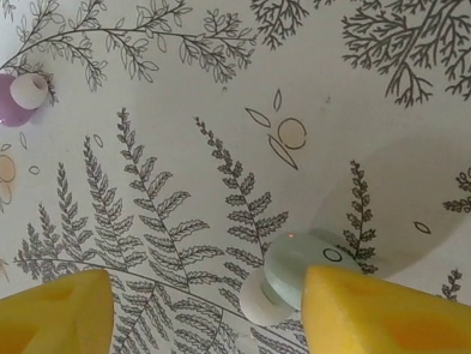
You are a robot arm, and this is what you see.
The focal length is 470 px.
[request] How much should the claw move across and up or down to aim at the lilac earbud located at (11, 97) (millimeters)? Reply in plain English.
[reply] 66 millimeters left and 9 millimeters up, then it's aligned.
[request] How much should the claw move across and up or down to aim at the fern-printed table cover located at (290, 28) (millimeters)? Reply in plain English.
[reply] 19 millimeters right and 44 millimeters up, then it's aligned.
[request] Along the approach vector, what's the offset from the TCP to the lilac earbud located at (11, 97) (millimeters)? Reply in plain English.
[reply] Roughly 77 millimeters.
